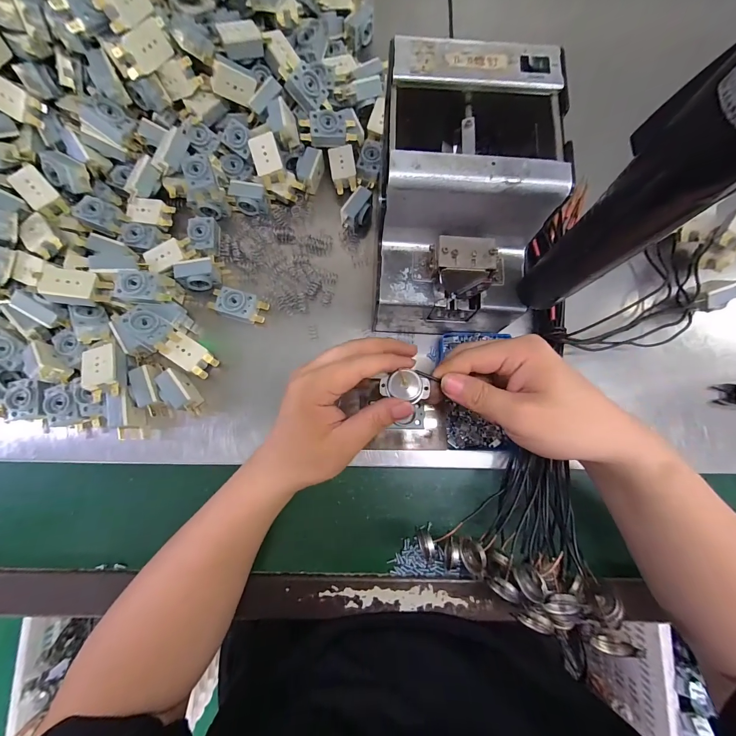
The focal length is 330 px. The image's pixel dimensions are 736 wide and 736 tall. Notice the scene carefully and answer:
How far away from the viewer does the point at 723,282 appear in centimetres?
32.8

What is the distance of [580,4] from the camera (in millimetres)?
366

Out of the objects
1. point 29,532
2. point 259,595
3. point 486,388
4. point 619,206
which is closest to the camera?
point 619,206

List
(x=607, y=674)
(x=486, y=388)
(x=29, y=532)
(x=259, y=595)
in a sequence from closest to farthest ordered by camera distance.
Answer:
(x=486, y=388) < (x=259, y=595) < (x=29, y=532) < (x=607, y=674)

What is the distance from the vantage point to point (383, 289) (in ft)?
0.86

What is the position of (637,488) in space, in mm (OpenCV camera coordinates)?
(175, 79, 212)

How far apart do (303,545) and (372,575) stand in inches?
2.84

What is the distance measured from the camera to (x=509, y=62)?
0.750 ft

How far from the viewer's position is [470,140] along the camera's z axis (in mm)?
235

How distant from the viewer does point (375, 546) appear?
0.32 meters

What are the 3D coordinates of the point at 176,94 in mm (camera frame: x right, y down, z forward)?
(-194, -277, 330)

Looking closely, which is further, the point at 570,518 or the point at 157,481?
the point at 157,481

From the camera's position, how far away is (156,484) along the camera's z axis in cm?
51.4

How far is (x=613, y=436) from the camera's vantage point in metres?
0.21

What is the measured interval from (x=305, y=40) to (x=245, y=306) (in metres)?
0.31

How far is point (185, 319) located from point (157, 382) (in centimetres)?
6.8

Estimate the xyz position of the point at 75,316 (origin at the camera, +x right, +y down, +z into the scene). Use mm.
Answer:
(-270, -47, 301)

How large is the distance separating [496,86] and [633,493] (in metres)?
0.30

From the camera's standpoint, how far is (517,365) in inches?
8.65

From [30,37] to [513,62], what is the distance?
417mm

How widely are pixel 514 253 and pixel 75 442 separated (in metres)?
0.43

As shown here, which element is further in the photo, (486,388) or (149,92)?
(149,92)

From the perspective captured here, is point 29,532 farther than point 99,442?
Yes
